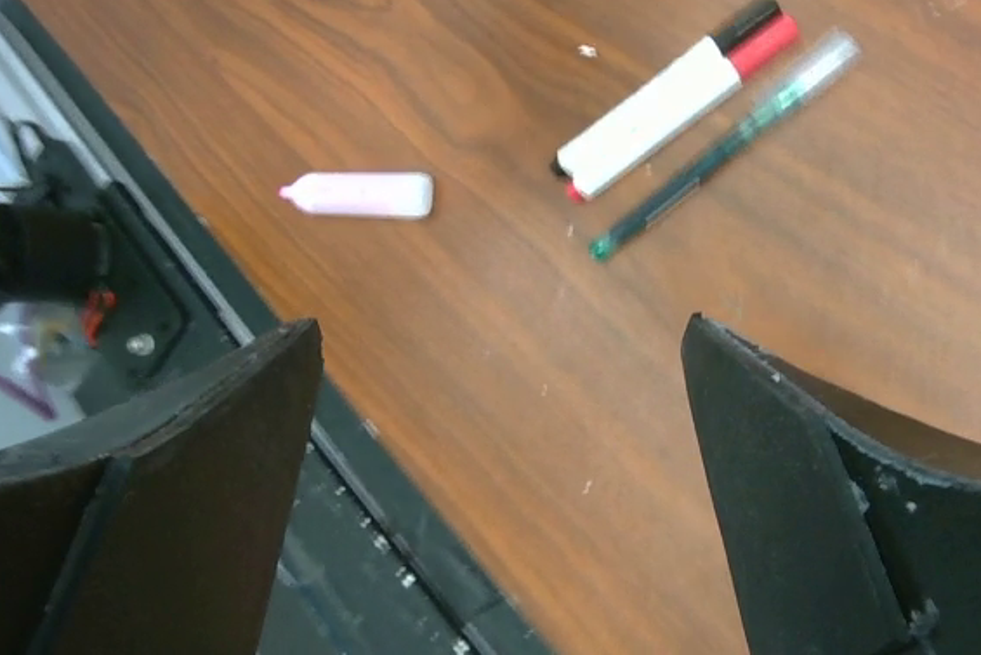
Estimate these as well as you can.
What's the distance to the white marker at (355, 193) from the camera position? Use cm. Around 37.2 cm
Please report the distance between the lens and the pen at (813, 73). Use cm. Around 28.5 cm
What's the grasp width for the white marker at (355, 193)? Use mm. Around 24 mm
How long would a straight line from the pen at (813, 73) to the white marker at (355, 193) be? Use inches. Around 9.1 in
